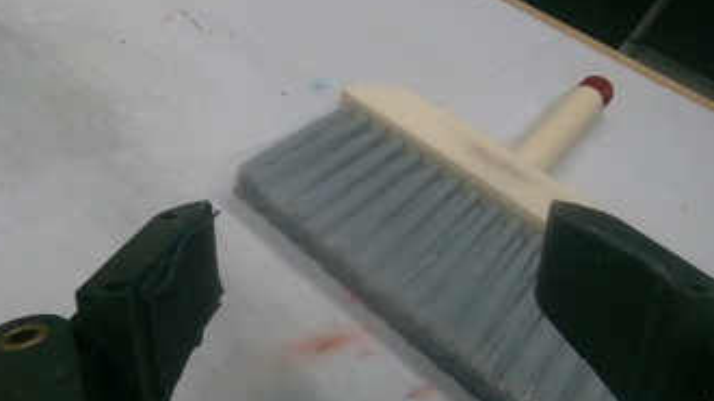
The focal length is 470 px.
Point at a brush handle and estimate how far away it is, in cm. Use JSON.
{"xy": [570, 120], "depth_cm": 25.0}
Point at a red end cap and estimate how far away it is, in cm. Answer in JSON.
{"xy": [596, 81], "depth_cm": 28.5}
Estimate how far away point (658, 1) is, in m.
1.32
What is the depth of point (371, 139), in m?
0.20
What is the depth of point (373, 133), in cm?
20.0
